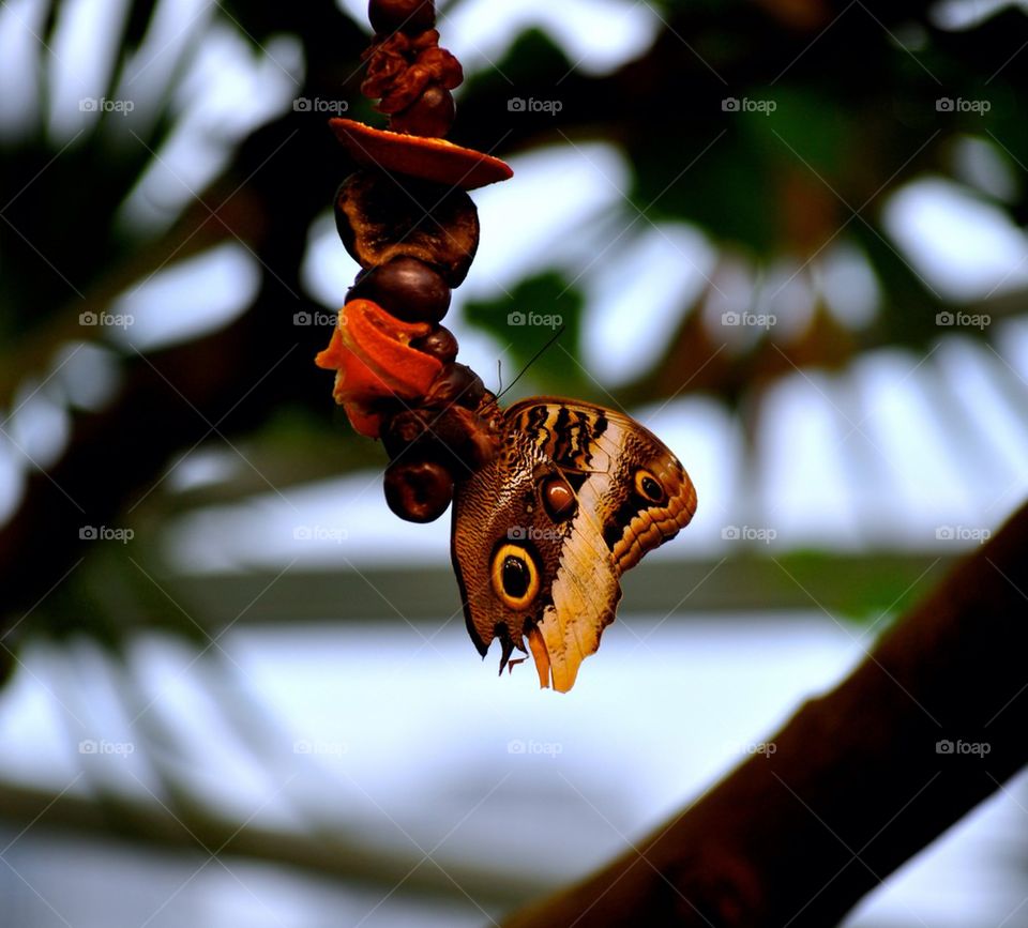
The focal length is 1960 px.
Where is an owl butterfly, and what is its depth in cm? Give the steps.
Location: (560, 529)
Edge pixels: (500, 670), (616, 413)
Size in pixels = sqrt((616 - 500)**2 + (670 - 413)**2) = 282 px
Actual size ~ 8.5 cm
Depth = focal length * actual size / size in pixels = 1960 * 8.5 / 282 = 59.1 cm
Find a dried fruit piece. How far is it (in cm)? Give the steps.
Location: (419, 155)
Edge pixels: (329, 123), (511, 177)
Size in pixels = sqrt((511 - 329)**2 + (177 - 123)**2) = 190 px
Actual size ~ 5.4 cm
Depth = focal length * actual size / size in pixels = 1960 * 5.4 / 190 = 55.7 cm
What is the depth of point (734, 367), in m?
0.82
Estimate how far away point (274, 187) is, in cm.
72.9
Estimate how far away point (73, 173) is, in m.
0.78
